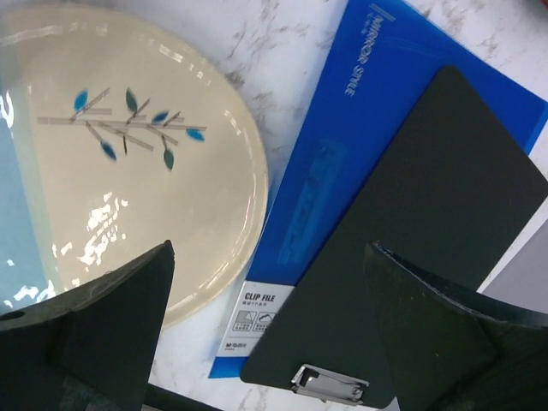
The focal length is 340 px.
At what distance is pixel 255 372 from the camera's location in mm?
287

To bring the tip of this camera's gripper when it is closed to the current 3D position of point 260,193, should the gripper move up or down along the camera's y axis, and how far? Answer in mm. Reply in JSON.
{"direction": "up", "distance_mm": 30}

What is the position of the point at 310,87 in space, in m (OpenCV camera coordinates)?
(0.027, -0.083, 0.234)

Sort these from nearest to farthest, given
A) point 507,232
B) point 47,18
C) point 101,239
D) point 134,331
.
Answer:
point 134,331
point 47,18
point 101,239
point 507,232

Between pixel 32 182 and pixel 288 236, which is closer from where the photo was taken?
pixel 32 182

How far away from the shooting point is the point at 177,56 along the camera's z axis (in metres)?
0.20

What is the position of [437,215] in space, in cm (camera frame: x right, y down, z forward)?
(15.0, 0.8, 30.2)

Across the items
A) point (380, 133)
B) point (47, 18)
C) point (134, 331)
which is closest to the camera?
point (134, 331)

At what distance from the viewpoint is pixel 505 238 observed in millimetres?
351

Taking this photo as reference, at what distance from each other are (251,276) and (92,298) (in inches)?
6.71

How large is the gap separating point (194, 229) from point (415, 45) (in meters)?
0.21

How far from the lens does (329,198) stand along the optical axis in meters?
0.26

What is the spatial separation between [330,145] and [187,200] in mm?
108

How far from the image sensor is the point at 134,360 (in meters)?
0.11

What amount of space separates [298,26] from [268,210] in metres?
0.12

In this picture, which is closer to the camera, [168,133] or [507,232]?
[168,133]

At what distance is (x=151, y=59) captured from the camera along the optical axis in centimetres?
19.2

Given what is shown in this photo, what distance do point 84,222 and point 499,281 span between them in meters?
0.42

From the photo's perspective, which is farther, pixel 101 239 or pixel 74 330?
pixel 101 239

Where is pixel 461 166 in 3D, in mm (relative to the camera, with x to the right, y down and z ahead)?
(167, -35, 293)

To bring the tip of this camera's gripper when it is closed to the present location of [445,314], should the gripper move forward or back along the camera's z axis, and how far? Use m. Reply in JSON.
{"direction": "back", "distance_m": 0.068}

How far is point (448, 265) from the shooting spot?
0.33 metres

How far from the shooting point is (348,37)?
21.8cm

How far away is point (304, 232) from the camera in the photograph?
25.9cm

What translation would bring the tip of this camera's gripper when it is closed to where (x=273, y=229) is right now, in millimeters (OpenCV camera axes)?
(3, -4, 99)

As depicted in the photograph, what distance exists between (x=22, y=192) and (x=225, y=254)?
13.0 centimetres

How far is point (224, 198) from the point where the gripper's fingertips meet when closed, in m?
0.09
